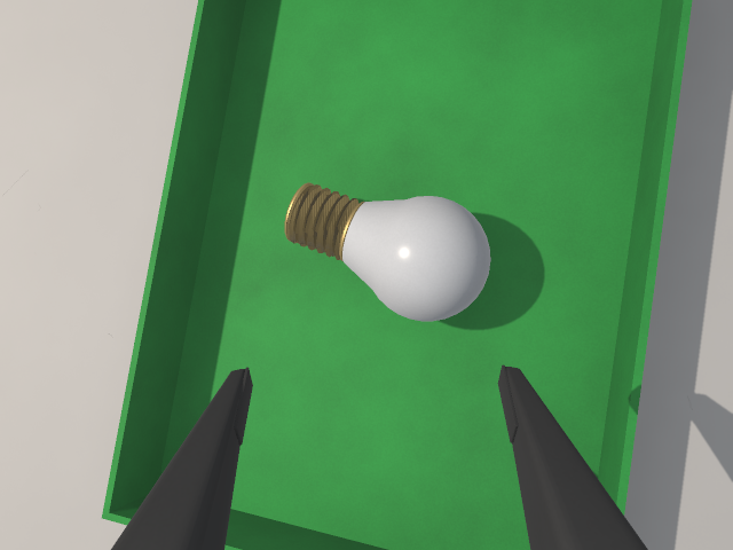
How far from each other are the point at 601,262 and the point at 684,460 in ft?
0.264

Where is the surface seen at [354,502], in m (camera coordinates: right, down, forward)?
(-0.005, 0.095, 0.238)

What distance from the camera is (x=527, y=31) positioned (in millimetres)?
241

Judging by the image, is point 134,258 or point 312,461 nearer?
point 312,461

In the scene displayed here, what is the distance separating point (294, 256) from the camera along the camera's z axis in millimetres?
254

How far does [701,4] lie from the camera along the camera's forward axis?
230mm

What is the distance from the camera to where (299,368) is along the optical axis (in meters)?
0.249

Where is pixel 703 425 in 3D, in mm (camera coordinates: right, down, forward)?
(128, 57, 215)

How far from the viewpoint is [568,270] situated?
228mm

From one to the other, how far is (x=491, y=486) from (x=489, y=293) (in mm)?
77

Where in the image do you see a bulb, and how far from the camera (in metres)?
(397, 248), 0.197 metres

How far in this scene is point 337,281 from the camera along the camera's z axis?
0.816 ft

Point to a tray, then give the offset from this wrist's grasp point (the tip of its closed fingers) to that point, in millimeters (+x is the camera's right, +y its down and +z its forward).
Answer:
(320, 342), offset (-22, 4, 106)

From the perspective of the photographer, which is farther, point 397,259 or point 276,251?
point 276,251

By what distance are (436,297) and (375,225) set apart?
3.5cm

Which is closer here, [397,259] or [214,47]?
[397,259]

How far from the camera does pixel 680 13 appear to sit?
0.197 m

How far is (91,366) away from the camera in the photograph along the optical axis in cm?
27.4

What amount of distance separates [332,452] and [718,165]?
0.638ft
